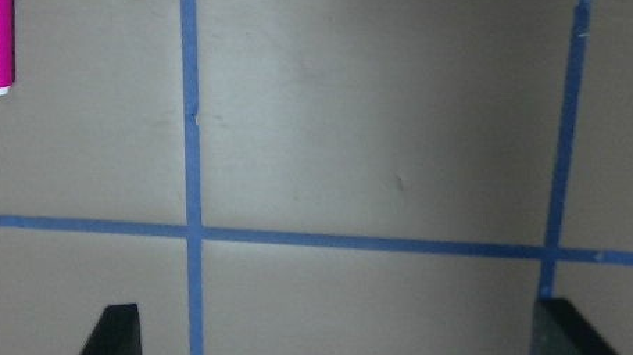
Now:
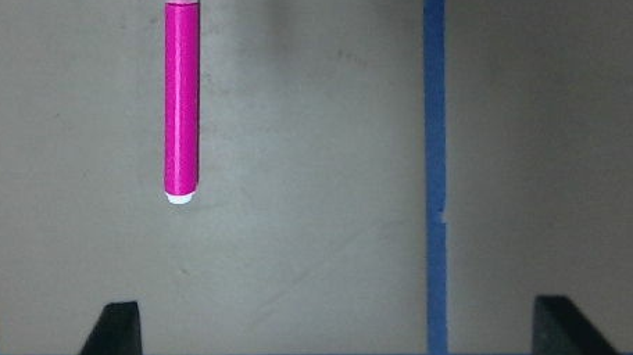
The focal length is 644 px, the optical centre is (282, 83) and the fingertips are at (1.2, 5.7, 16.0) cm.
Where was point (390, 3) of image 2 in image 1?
out of view
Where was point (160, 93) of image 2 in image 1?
out of view
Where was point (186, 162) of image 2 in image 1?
[2, 64]
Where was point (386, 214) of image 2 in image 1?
[155, 113]
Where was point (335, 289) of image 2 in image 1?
[118, 169]
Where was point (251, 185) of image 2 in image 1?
[55, 84]
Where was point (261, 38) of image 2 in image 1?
out of view
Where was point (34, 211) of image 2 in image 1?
out of view
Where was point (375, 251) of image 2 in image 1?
[147, 141]
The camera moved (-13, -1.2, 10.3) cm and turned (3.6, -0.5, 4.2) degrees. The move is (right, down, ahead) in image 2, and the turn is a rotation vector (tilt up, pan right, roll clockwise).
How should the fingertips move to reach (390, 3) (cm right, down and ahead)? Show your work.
Same point in image 1: out of view, so can't triangulate
Depth by eye: about 29.7 cm
Right of the camera = (x - centre x) * depth / focal length = (390 - 282) * 29.7 / 644 = 5.0 cm
Down from the camera = (y - centre y) * depth / focal length = (3 - 83) * 29.7 / 644 = -3.7 cm
Offset = (right, down, depth) - fingertips = (5.0, -3.7, 29.7) - (1.2, 5.7, 16.0) = (3.8, -9.4, 13.7) cm
Would the fingertips close on that exact spot? no
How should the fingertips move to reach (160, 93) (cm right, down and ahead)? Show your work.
Same point in image 1: out of view, so can't triangulate
Depth by eye: about 31.3 cm
Right of the camera = (x - centre x) * depth / focal length = (160 - 282) * 31.3 / 644 = -5.9 cm
Down from the camera = (y - centre y) * depth / focal length = (93 - 83) * 31.3 / 644 = 0.5 cm
Offset = (right, down, depth) - fingertips = (-5.9, 0.5, 31.3) - (1.2, 5.7, 16.0) = (-7.1, -5.2, 15.3) cm
Would the fingertips close on that exact spot? no
